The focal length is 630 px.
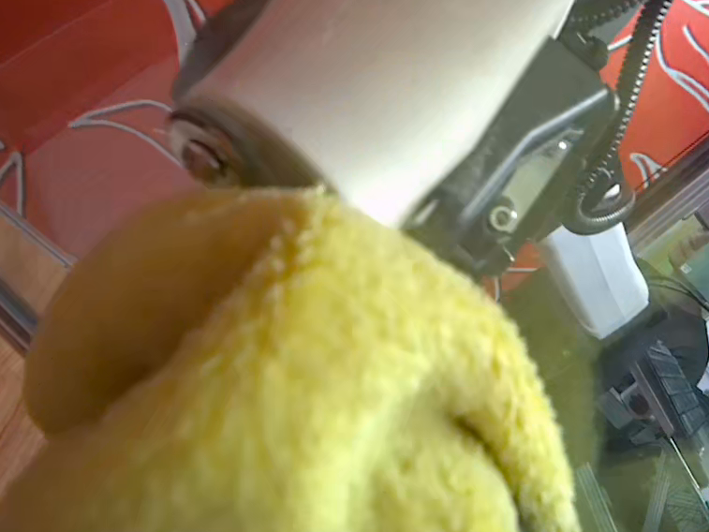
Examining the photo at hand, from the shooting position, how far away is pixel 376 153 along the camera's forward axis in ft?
0.317

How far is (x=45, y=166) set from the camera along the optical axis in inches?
28.33

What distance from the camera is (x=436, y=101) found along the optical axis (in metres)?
0.093

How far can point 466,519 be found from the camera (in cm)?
7.0

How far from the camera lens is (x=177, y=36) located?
0.647 meters

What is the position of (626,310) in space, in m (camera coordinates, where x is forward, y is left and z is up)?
(0.435, -0.194, -0.029)

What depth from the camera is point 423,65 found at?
90 millimetres

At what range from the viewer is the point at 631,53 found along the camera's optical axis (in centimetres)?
23.9

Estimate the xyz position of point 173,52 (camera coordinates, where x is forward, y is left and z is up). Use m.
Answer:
(0.655, 0.181, 0.208)

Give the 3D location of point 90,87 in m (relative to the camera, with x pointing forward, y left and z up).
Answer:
(0.676, 0.266, 0.176)

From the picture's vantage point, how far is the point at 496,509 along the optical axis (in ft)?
0.238

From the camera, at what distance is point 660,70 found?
649mm
